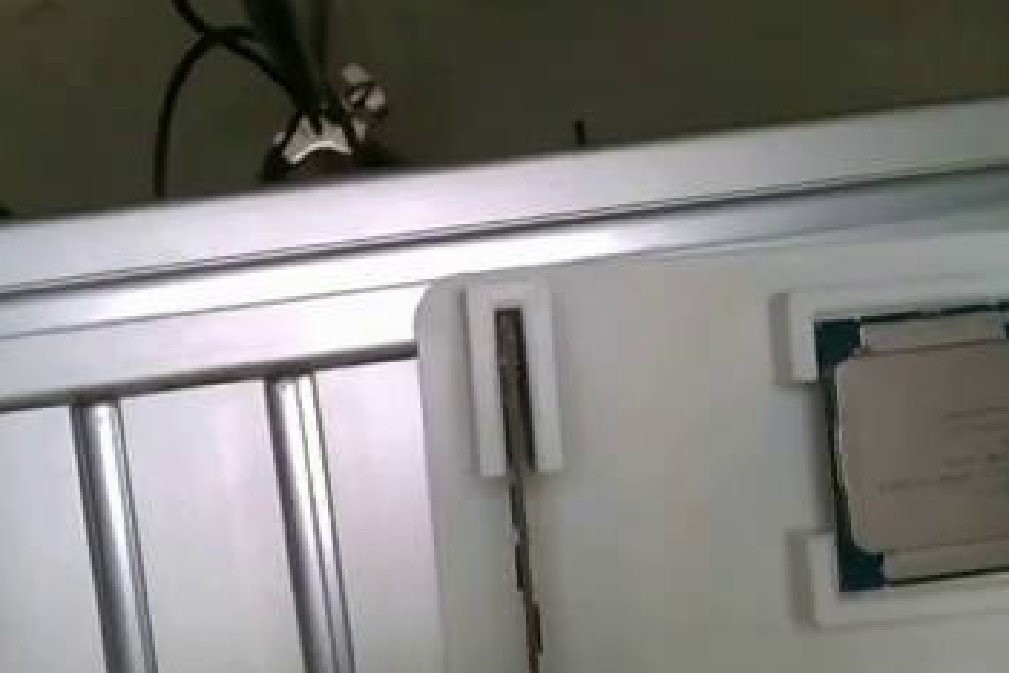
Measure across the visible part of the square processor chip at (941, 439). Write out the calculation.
True size: about 5.1 cm
Edges: (928, 311), (956, 578)
Size in the image = sqrt((956 - 928)^2 + (578 - 311)^2) = 268 px
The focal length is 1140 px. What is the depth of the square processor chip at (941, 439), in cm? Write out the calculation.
Depth = focal length * true size / size in the image = 1140 * 5.1 / 268 = 21.7 cm
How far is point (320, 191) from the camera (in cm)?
23.0
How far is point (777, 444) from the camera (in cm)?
22.5
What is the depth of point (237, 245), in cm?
22.9
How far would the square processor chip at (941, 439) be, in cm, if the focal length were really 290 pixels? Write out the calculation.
Depth = focal length * true size / size in the image = 290 * 5.1 / 268 = 5.5 cm
